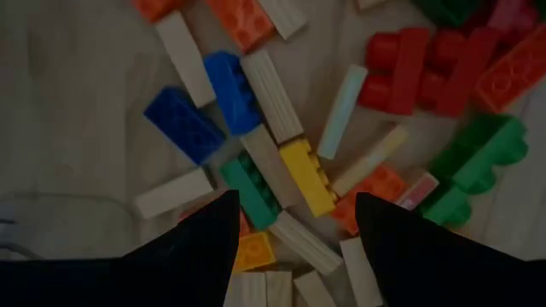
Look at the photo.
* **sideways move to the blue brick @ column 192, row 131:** 7.8cm left
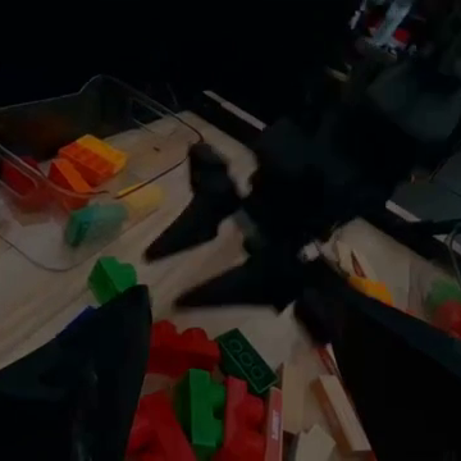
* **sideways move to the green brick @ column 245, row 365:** 2.8cm right
